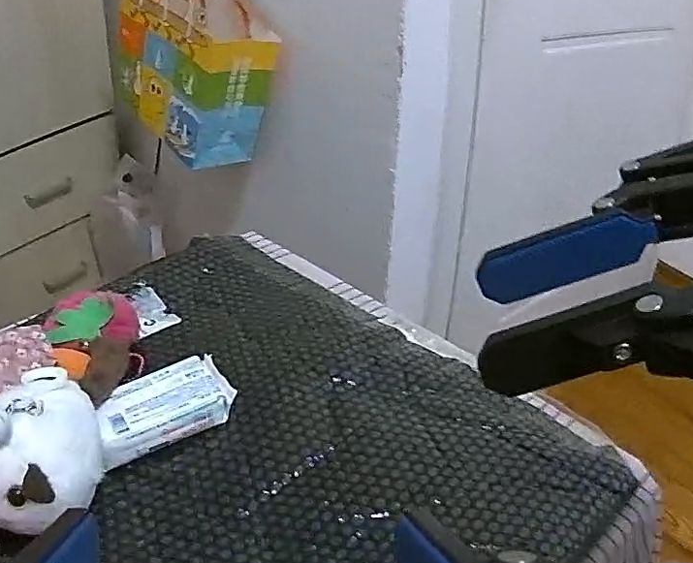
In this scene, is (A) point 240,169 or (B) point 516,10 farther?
(A) point 240,169

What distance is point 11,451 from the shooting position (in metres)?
0.300

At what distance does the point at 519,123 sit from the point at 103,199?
2.454 ft

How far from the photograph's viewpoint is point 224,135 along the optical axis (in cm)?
99.4

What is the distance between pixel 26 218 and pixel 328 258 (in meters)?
0.586

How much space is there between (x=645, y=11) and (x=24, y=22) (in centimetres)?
109.6

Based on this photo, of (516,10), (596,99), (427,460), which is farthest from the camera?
(596,99)

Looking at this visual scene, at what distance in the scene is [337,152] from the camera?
973 mm

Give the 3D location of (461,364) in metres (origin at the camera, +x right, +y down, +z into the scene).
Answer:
(0.078, 0.055, 0.484)

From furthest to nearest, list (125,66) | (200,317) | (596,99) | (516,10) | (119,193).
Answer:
(119,193) → (596,99) → (125,66) → (516,10) → (200,317)

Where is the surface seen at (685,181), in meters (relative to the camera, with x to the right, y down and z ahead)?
(0.108, -0.033, 0.210)

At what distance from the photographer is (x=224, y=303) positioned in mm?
520

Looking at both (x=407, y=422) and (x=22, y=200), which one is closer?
(x=407, y=422)

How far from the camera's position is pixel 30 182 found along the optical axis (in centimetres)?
121.9

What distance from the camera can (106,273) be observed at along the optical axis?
1394 mm

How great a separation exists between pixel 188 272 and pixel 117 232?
0.837m

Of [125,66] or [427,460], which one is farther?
[125,66]

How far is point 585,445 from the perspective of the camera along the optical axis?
416 mm

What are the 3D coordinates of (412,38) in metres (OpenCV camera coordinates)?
(0.085, -0.293, 0.839)

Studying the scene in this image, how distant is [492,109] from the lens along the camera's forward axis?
1.001 meters

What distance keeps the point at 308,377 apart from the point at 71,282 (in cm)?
106.8

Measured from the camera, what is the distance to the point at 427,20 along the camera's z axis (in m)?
0.845

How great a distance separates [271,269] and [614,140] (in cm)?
96.6
